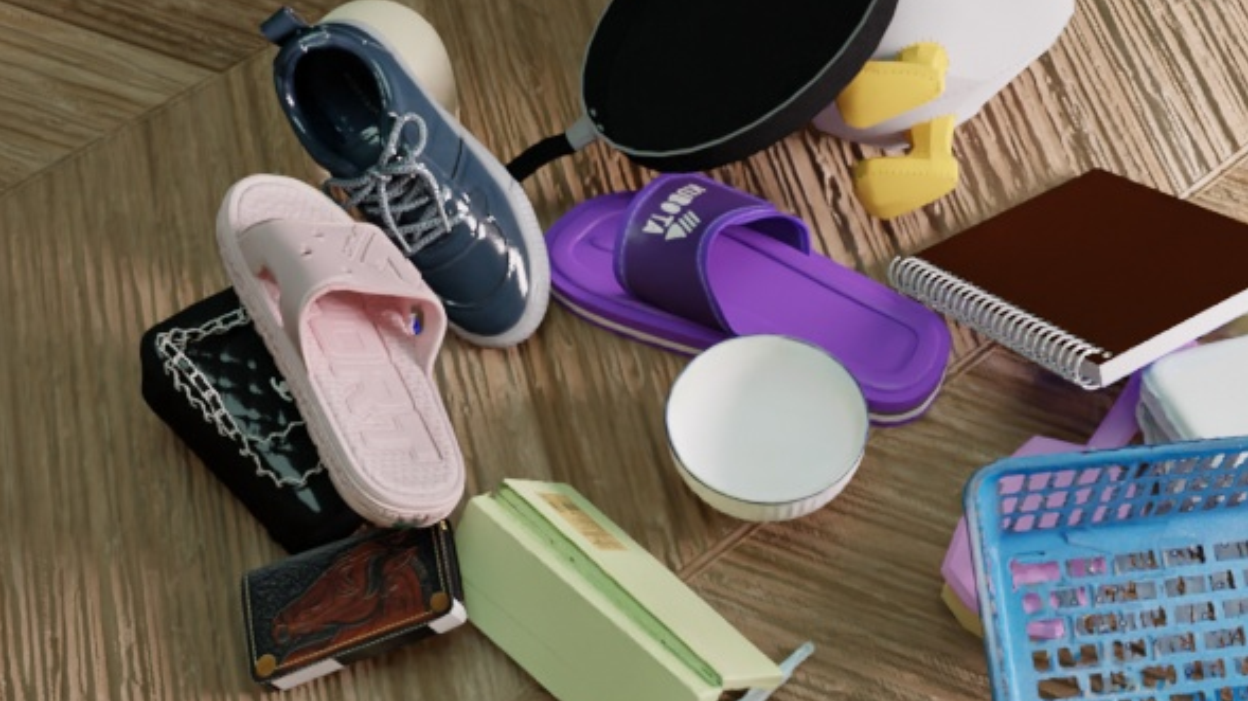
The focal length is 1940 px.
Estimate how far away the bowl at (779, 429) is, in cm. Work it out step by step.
Opposite edges: (665, 429), (869, 429)
Physical size across the view: about 11.9 cm
Apparent size = 869 - 665 = 204 px
Distance from the camera = focal length * physical size / apparent size = 1940 * 11.9 / 204 = 113.2 cm
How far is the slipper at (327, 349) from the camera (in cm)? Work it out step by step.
Opposite edges: (264, 173), (442, 522)
Physical size across the view: about 21.6 cm
Apparent size = sqrt((442 - 264)^2 + (522 - 173)^2) = 392 px
Distance from the camera = focal length * physical size / apparent size = 1940 * 21.6 / 392 = 106.9 cm
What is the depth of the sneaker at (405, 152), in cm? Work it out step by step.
Opposite edges: (329, 14), (512, 346)
Physical size across the view: about 22.7 cm
Apparent size = sqrt((512 - 329)^2 + (346 - 14)^2) = 379 px
Distance from the camera = focal length * physical size / apparent size = 1940 * 22.7 / 379 = 116.2 cm
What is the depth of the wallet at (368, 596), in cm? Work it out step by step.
Opposite edges: (246, 639), (457, 562)
Physical size across the view: about 12.4 cm
Apparent size = sqrt((457 - 246)^2 + (639 - 562)^2) = 225 px
Distance from the camera = focal length * physical size / apparent size = 1940 * 12.4 / 225 = 106.9 cm
